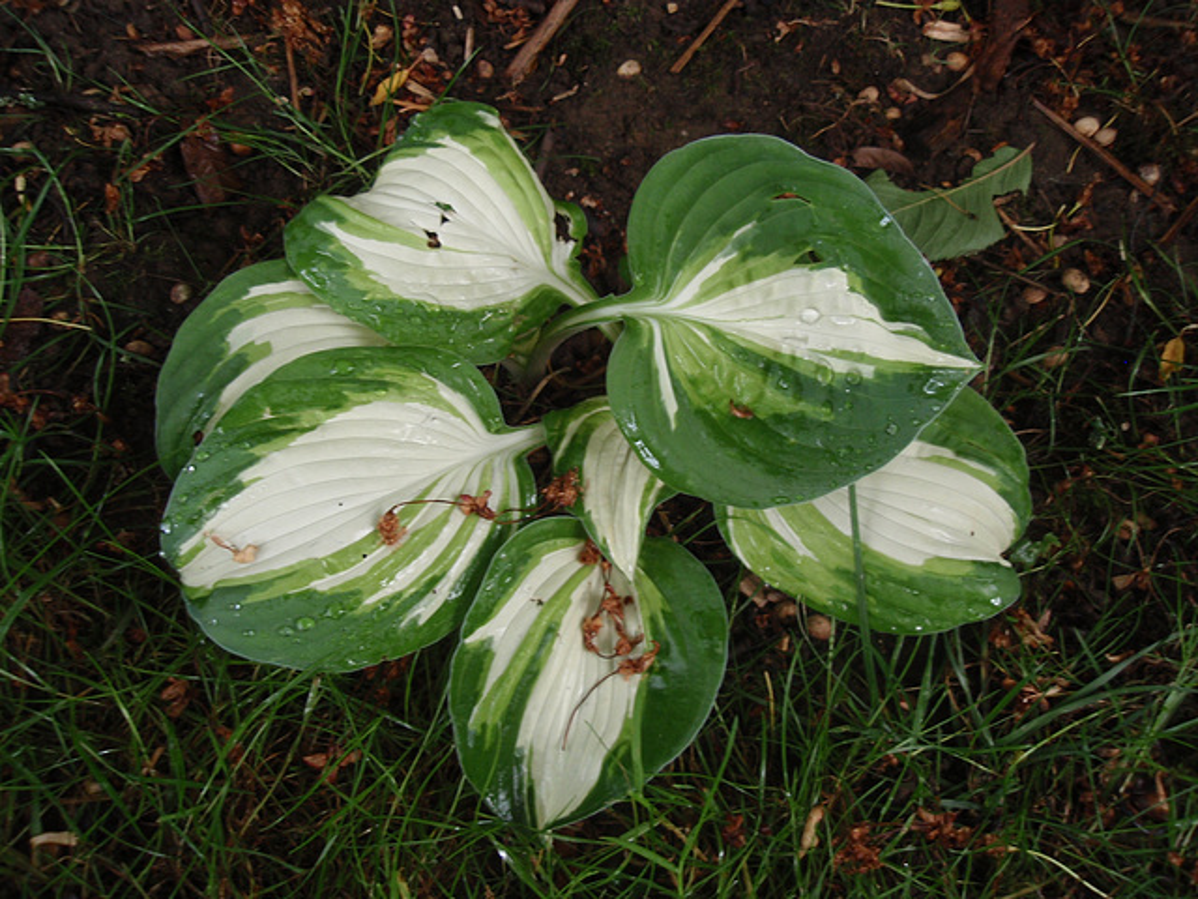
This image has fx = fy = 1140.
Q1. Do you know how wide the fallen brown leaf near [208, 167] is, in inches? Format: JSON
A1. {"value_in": 0.8}

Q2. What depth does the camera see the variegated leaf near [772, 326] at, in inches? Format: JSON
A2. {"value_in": 15.2}

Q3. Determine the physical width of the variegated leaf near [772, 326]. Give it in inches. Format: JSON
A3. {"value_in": 5.0}

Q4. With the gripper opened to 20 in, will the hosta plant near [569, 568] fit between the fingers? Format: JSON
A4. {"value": true}

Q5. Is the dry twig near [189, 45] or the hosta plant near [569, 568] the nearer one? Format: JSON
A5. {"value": "hosta plant"}

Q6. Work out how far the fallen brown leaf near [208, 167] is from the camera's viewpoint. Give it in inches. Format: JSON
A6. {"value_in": 19.7}

